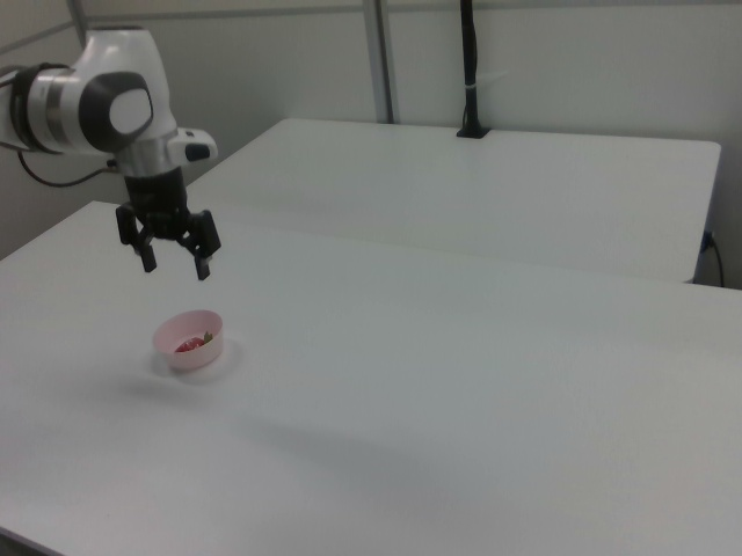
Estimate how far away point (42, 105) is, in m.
0.79
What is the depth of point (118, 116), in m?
0.80
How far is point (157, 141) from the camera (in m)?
0.90
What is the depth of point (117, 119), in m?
0.80
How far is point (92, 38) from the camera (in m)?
0.83
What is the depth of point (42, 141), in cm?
81.6
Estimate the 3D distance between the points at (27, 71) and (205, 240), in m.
0.30
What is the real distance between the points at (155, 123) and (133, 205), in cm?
12.5
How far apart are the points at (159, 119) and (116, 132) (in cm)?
9.9
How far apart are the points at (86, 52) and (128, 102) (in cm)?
8.0
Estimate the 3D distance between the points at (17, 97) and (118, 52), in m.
0.12
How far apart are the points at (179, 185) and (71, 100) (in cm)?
20.2
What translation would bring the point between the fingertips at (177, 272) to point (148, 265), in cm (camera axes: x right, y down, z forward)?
-4.4, -1.0, 0.5
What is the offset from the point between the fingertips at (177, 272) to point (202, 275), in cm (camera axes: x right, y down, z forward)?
4.2, 0.4, -2.7
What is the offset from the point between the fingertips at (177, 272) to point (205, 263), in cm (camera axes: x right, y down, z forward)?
4.9, -1.3, -3.5
